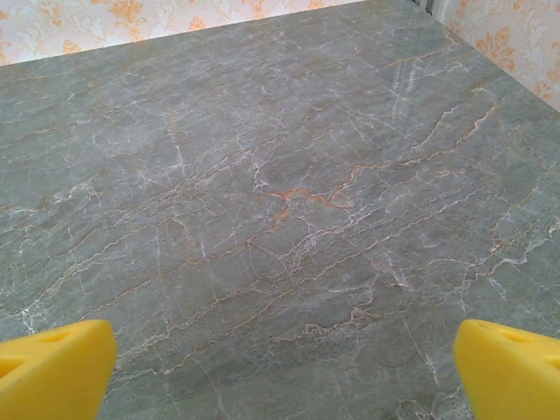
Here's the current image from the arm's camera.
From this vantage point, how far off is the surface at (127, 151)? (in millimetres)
248 millimetres.
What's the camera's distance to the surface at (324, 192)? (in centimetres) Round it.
21 centimetres.
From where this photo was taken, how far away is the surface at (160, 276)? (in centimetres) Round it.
18 centimetres.
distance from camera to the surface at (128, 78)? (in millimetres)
316 millimetres.
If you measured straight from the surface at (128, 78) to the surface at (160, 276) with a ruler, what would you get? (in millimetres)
221 millimetres.
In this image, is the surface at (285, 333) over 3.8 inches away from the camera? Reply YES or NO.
YES.
